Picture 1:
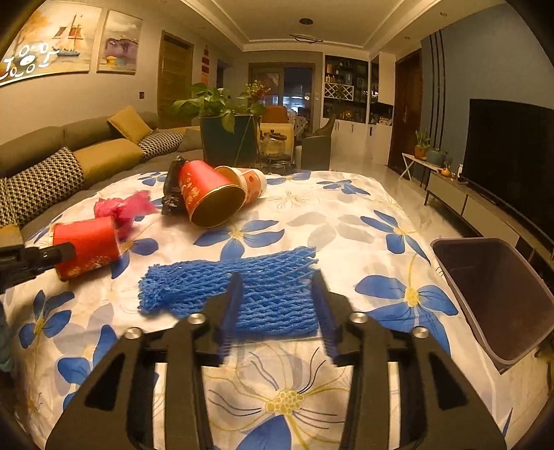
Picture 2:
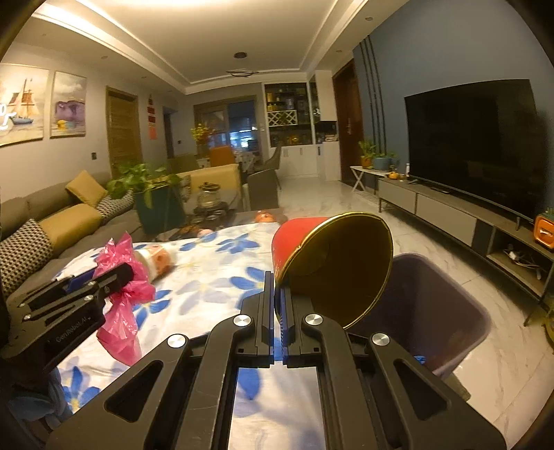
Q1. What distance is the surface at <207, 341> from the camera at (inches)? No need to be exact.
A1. 3

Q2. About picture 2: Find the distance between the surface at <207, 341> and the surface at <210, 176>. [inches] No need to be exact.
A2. 85

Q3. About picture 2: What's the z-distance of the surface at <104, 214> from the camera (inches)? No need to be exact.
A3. 57

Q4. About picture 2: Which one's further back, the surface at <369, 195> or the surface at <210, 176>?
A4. surface at <369, 195>

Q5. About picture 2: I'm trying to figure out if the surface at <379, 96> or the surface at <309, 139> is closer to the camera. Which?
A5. surface at <379, 96>

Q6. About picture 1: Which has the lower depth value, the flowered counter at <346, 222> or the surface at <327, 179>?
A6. flowered counter at <346, 222>

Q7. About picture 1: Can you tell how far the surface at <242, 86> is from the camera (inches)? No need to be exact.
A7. 165

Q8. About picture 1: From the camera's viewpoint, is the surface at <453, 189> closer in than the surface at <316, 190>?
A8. nope

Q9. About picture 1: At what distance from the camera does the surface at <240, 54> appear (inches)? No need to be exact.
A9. 148

